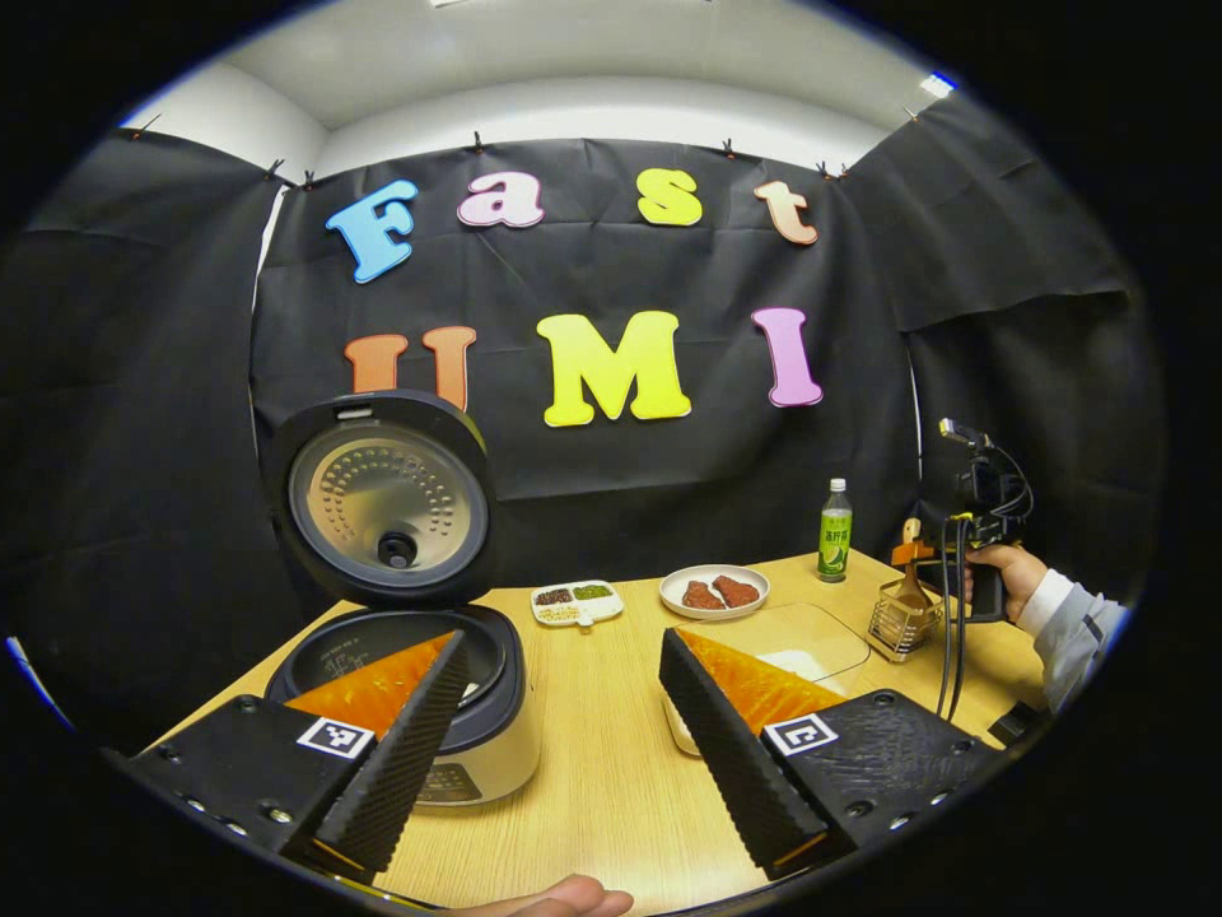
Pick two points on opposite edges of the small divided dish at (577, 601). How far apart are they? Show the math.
Real size: about 15.8 cm
Edge pixels: (532, 611), (621, 599)
Apparent size = sqrt((621 - 532)^2 + (611 - 599)^2) = 90 px
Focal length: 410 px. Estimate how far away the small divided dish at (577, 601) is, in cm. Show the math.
Depth = focal length * real size / apparent size = 410 * 15.8 / 90 = 72.0 cm
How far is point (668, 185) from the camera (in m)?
0.862
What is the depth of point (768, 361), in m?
0.916
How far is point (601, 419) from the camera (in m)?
0.926
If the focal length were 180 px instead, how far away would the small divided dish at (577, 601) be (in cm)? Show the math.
Depth = focal length * real size / apparent size = 180 * 15.8 / 90 = 31.6 cm
